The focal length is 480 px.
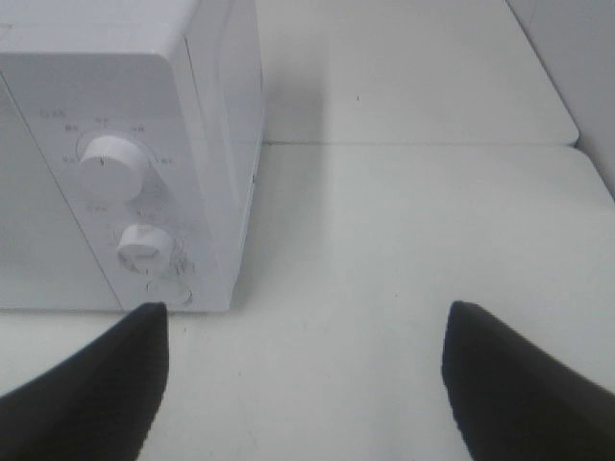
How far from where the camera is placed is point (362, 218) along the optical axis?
504mm

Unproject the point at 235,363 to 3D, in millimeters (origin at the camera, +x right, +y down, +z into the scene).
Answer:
(-59, 124, 395)

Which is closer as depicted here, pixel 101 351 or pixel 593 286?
pixel 101 351

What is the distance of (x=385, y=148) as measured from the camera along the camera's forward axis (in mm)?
581

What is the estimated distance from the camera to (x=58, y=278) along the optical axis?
384 mm

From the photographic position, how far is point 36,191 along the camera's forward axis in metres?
0.31

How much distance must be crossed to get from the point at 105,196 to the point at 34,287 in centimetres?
16.1

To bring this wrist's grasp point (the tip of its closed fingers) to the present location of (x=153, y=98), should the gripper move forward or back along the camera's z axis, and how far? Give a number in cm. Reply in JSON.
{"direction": "forward", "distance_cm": 14.0}

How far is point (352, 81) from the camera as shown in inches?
26.98

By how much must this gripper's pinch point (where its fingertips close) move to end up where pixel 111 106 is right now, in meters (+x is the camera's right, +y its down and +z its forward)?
(-0.107, -0.089, 0.143)

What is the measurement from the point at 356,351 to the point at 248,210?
0.18m

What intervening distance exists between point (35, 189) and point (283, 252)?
229 mm

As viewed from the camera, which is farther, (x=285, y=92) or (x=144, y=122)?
(x=285, y=92)

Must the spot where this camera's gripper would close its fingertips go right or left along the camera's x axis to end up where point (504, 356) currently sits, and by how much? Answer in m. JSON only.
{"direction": "right", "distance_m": 0.037}

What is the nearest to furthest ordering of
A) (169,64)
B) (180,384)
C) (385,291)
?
1. (169,64)
2. (180,384)
3. (385,291)

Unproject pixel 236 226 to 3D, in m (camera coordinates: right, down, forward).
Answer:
(-0.062, 0.012, 0.423)

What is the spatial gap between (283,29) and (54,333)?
58.6 centimetres

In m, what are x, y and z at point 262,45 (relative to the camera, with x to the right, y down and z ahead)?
(-0.071, -0.264, 0.763)

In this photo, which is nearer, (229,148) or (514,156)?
(229,148)

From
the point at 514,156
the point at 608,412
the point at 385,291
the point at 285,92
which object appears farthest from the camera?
the point at 285,92

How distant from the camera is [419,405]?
1.210 ft

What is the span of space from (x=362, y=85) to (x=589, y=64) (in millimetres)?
276

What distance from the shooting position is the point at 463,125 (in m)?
0.61

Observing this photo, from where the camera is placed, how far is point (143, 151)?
0.933 feet

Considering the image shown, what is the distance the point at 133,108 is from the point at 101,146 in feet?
0.10

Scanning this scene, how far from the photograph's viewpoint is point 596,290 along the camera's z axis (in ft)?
1.44

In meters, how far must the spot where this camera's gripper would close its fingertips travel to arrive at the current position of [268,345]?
0.30
